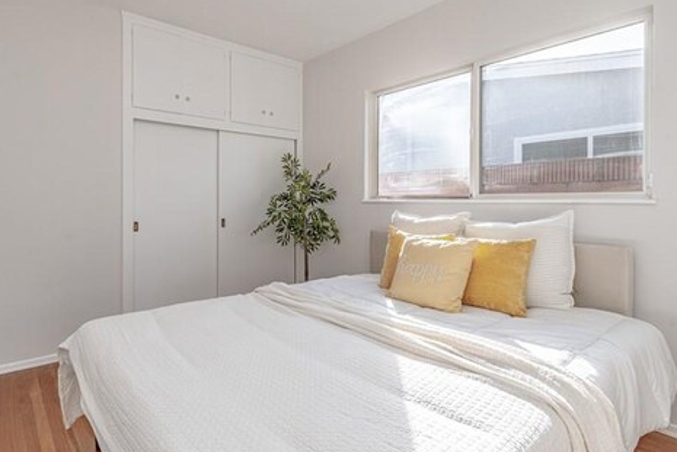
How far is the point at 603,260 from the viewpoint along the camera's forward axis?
223cm

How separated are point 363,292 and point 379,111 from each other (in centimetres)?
182

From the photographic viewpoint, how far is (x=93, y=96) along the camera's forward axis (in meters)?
2.75

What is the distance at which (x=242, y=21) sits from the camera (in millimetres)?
3103

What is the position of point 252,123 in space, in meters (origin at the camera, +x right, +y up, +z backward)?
(-0.83, 0.98, -3.72)

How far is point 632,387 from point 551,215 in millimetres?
1104

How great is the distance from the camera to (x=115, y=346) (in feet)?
4.69

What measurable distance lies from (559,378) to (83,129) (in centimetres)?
309

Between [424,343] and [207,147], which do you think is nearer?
[424,343]

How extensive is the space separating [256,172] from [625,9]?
2.84 m

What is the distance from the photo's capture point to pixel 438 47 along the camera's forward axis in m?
3.00

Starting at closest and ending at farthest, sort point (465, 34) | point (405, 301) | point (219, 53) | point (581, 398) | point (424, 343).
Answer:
1. point (581, 398)
2. point (424, 343)
3. point (405, 301)
4. point (465, 34)
5. point (219, 53)

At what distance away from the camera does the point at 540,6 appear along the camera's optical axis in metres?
2.51

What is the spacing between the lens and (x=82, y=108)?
8.85ft

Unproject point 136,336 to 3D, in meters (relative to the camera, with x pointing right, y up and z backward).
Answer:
(-0.81, -0.43, -1.53)

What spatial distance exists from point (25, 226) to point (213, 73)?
1.90 meters

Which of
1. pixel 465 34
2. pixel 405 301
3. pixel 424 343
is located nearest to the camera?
pixel 424 343

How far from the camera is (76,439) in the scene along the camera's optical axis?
5.89ft

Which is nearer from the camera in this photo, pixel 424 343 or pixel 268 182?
pixel 424 343

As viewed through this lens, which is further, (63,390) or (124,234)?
(124,234)

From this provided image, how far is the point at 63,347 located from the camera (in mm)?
1645

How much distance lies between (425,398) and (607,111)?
2073 millimetres

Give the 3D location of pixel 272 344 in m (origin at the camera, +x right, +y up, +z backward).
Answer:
(-0.25, -0.44, -1.51)
